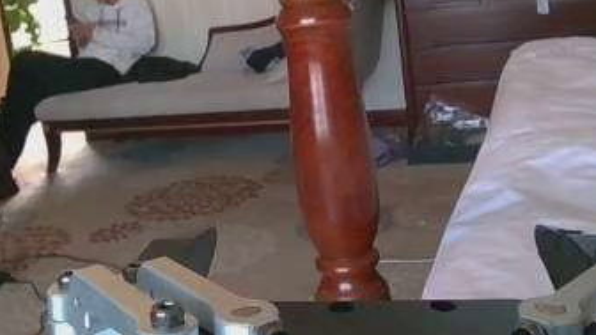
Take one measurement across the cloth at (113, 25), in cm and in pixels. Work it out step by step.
Real size ≈ 44.0 cm
Edges: (88, 15), (155, 43)
Size in pixels = √((155 − 88)² + (43 − 15)²) = 73 px
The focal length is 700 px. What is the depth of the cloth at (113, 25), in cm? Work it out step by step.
Distance = focal length × real size / size in pixels = 700 × 44.0 / 73 = 421.9 cm
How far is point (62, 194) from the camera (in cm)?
327.9
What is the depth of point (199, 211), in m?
2.792
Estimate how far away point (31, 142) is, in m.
4.251
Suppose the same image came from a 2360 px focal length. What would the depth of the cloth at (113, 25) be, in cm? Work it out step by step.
Distance = focal length × real size / size in pixels = 2360 × 44.0 / 73 = 1422.5 cm
